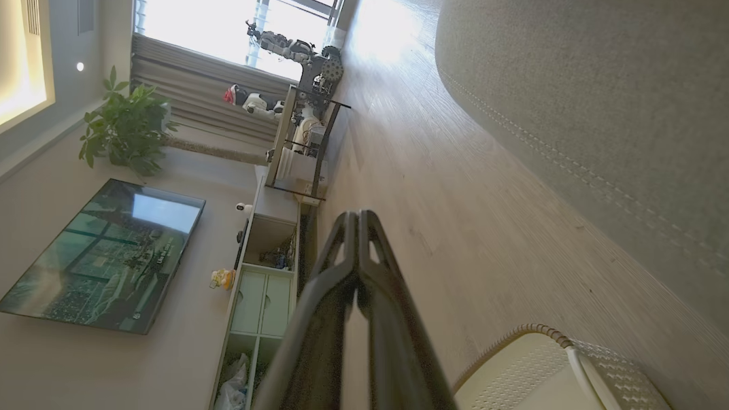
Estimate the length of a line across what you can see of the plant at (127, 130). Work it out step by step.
Real span: about 76.8 cm
Edges: (111, 163), (149, 87)
Apparent span = sqrt((149 - 111)^2 + (163 - 87)^2) = 85 px
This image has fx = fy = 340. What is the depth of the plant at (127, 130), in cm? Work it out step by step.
Depth = focal length * real span / apparent span = 340 * 76.8 / 85 = 307.2 cm
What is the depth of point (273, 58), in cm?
388.0
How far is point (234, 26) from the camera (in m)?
3.794
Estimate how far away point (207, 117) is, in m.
3.861
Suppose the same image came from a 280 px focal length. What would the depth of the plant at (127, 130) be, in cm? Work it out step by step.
Depth = focal length * real span / apparent span = 280 * 76.8 / 85 = 253.0 cm
